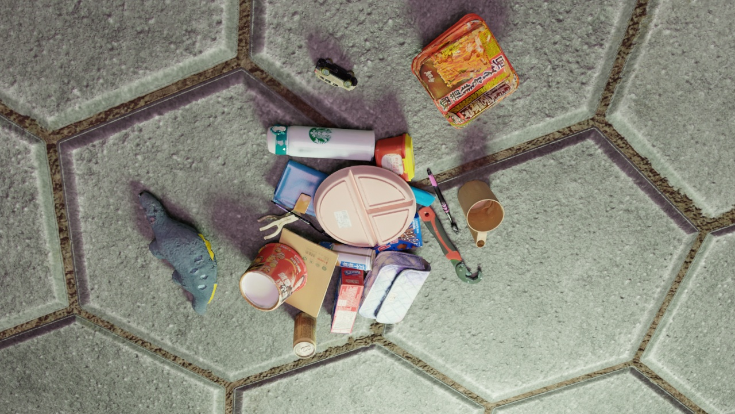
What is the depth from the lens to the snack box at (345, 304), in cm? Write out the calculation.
Edges: (354, 269), (341, 333)
Physical size parallel to the image plane ≈ 16.2 cm
Size in the image = √((354 − 341)² + (333 − 269)²) = 65 px
Focal length ≈ 530 px
Distance from the camera = focal length × physical size ÷ size in the image = 530 × 16.2 ÷ 65 = 132.1 cm
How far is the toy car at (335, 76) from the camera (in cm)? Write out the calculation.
Edges: (315, 64), (356, 85)
Physical size parallel to the image plane ≈ 9.3 cm
Size in the image = √((356 − 315)² + (85 − 64)²) = 46 px
Distance from the camera = focal length × physical size ÷ size in the image = 530 × 9.3 ÷ 46 = 107.2 cm
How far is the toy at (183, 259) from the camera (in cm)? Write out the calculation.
Edges: (139, 193), (214, 293)
Physical size parallel to the image plane ≈ 29.2 cm
Size in the image = √((214 − 139)² + (293 − 193)²) = 125 px
Distance from the camera = focal length × physical size ÷ size in the image = 530 × 29.2 ÷ 125 = 123.8 cm
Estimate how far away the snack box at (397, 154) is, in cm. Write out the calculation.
Edges: (406, 133), (406, 181)
Physical size parallel to the image plane ≈ 10.4 cm
Size in the image = 181 − 133 = 48 px
Distance from the camera = focal length × physical size ÷ size in the image = 530 × 10.4 ÷ 48 = 114.8 cm
